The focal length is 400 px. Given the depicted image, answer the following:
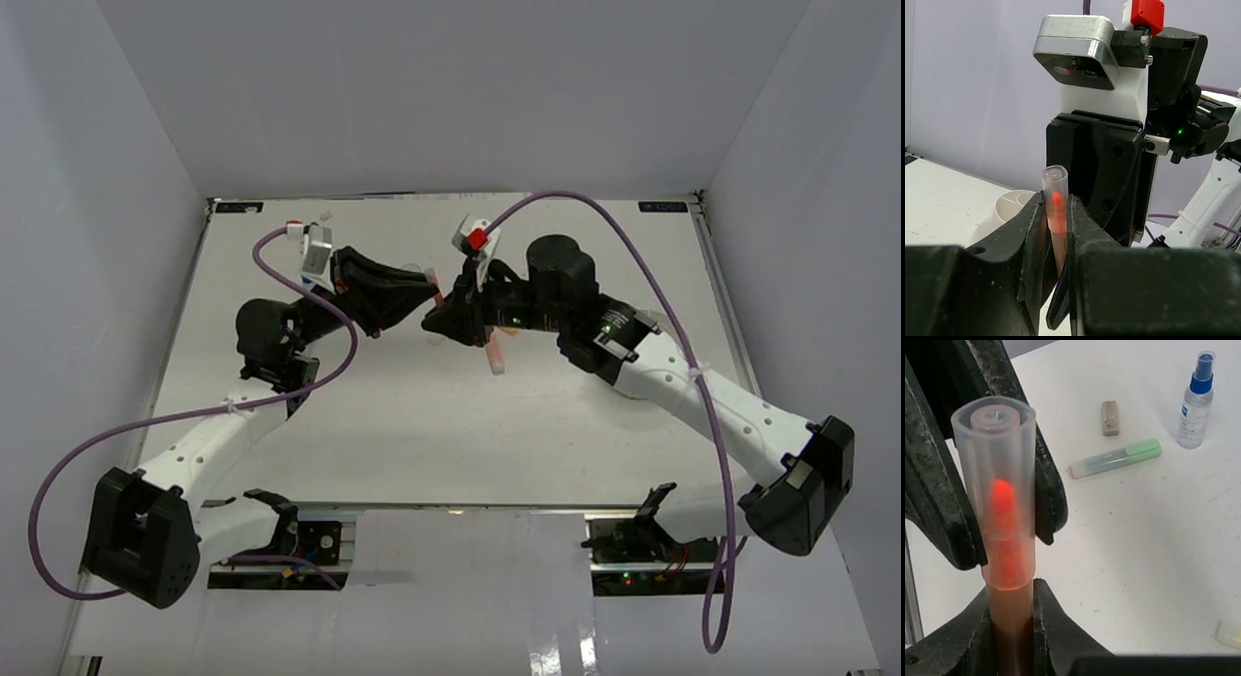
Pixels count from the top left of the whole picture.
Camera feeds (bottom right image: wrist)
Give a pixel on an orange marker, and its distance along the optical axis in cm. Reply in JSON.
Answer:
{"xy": [1000, 496], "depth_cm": 7.1}

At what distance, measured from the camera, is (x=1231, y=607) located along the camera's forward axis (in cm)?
42.5

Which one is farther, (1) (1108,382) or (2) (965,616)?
(1) (1108,382)

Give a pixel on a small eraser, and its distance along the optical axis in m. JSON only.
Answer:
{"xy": [1111, 417], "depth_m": 0.564}

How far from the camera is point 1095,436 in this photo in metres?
0.567

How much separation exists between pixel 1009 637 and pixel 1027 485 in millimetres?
49

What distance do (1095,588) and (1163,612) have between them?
0.079 metres

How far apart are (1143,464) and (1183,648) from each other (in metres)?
0.237

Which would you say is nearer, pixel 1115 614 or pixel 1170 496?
pixel 1115 614

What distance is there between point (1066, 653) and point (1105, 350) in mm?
638

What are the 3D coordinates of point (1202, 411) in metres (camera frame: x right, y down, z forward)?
(0.148, -0.111, 0.480)

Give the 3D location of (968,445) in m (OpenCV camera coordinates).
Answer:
(-0.018, -0.011, 0.067)

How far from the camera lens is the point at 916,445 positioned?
72mm

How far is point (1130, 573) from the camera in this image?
0.458m

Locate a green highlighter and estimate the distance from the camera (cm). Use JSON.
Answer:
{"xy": [1116, 458], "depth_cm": 52.7}

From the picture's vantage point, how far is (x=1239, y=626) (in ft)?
1.351

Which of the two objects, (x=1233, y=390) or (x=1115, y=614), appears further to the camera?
(x=1233, y=390)

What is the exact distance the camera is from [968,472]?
0.233ft

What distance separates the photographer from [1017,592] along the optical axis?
3.53 inches

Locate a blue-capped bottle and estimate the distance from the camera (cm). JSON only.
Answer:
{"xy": [1198, 401], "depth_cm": 46.9}

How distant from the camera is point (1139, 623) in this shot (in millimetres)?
428
